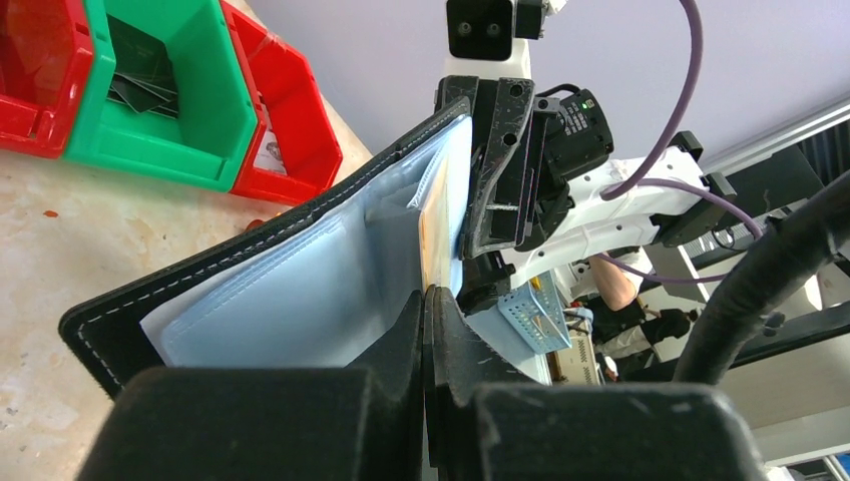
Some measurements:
Is the straight-line distance from the robot's fingertips to the black cover seen at x=101, y=331 more than 5 centimetres?
A. No
B. Yes
Answer: B.
left or right: which way should the green bin seen at x=186, y=149 move to be centred horizontally in the shot?
A. right
B. left
Answer: A.
For the green bin seen at x=186, y=149 to reach the black cover seen at x=101, y=331, which depth direction relative to the camera is needed: farther or closer?
A. closer
B. farther
Answer: A.
Moving the green bin seen at x=186, y=149 toward the black cover seen at x=101, y=331: up or down, as seen in the picture?
A. up
B. down
Answer: B.
